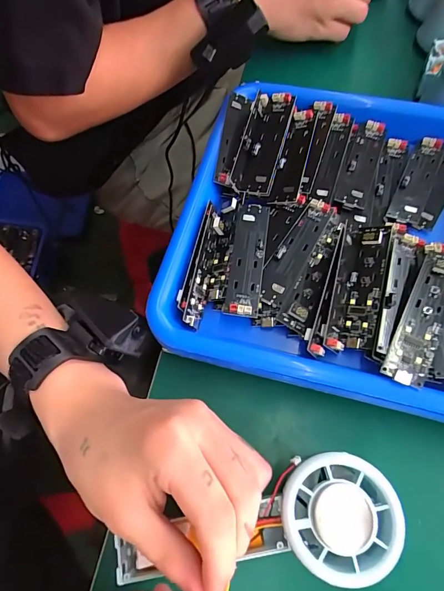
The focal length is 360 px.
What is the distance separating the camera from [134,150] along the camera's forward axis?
537 millimetres

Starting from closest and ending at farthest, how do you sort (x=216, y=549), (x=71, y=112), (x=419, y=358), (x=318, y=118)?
1. (x=216, y=549)
2. (x=419, y=358)
3. (x=318, y=118)
4. (x=71, y=112)

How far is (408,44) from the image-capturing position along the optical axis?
1.417ft

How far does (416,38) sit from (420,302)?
368 mm

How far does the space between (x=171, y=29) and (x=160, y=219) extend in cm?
29.7

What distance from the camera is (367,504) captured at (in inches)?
7.12

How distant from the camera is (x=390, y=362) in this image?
0.22 meters

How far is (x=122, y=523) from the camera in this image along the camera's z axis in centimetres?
17.8

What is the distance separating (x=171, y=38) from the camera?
1.117 feet

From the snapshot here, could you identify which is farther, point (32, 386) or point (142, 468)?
point (32, 386)

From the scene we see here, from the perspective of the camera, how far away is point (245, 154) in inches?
11.56

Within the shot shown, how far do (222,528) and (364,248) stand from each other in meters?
0.20

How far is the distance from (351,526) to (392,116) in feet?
1.02

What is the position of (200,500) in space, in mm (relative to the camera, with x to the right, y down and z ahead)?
(-10, 92, 161)

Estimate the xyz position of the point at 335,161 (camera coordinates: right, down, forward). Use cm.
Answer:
(9.6, -11.4, 30.6)

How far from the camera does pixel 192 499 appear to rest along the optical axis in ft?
0.53

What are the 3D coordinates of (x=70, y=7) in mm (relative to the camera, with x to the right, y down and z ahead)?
(-122, -232, 291)

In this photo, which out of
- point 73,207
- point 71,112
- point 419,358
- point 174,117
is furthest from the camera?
point 73,207

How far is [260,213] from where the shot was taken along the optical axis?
0.916 ft

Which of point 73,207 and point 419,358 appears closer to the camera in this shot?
point 419,358

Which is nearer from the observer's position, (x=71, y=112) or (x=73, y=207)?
(x=71, y=112)

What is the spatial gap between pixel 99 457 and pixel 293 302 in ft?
0.51

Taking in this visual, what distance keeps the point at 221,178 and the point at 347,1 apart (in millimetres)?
247
